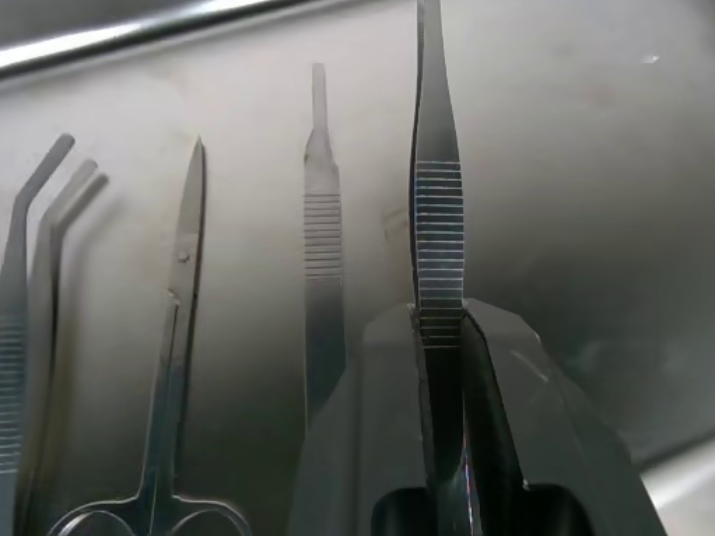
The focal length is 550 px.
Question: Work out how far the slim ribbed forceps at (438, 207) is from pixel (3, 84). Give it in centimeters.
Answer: About 14.2 cm, straight-line.

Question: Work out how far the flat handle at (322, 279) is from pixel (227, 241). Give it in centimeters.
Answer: About 2.7 cm, straight-line.

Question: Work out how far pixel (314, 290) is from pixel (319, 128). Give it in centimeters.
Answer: About 5.3 cm, straight-line.

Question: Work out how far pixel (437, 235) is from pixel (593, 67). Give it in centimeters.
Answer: About 12.0 cm, straight-line.

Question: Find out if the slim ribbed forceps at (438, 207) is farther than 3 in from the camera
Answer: Yes.

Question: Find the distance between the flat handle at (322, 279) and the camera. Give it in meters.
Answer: It's roughly 0.141 m from the lens.

